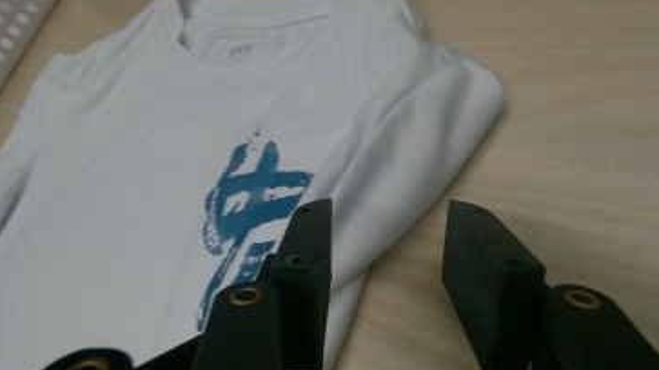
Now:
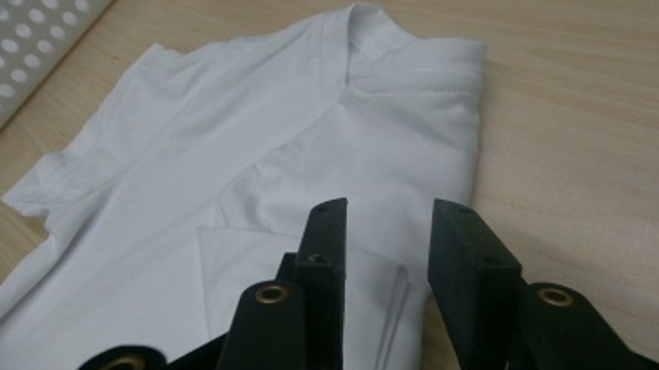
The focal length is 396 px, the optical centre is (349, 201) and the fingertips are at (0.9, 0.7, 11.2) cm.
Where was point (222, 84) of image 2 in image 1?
[102, 68]
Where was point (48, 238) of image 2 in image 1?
out of view
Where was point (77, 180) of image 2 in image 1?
[4, 165]
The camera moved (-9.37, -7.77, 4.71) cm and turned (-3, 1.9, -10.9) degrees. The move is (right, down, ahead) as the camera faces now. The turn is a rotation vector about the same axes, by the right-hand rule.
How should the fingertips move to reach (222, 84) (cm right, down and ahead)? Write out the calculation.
Same point in image 1: (102, 68)
Lens distortion: small
Corrected for the turn = (102, 68) rotated by (3, -1.9, 10.9) degrees = (111, -6)
Shift in x = 111 - 222 = -111 px
Pixels from centre = 111 - 349 = -238 px
Depth = (focal length * move right - pixels from centre * move ahead) / shift = (396 * (-9.37) - (-238) * 4.71) / (-111) = (-3710.52 - (-1120.98)) / (-111) = -2589.54 / (-111) = 23.3 cm
Right of the camera = (x - centre x) * depth / focal length = (222 - 349) * 23.3 / 396 = -7.5 cm
Down from the camera = (y - centre y) * depth / focal length = (84 - 201) * 23.3 / 396 = -6.9 cm
Offset = (right, down, depth) - fingertips = (-7.5, -6.9, 23.3) - (0.9, 0.7, 11.2) = (-8.4, -7.6, 12.1) cm
If I closed now, would that point be between the fingertips? no
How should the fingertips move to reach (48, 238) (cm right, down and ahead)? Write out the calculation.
Same point in image 1: out of view, so can't triangulate
Depth by eye ~ 22.7 cm
Right of the camera ~ -17.5 cm
Down from the camera ~ 2.2 cm
Offset = (right, down, depth) - fingertips = (-17.5, 2.2, 22.7) - (0.9, 0.7, 11.2) = (-18.4, 1.5, 11.5) cm
If I closed now, would that point be between the fingertips? no
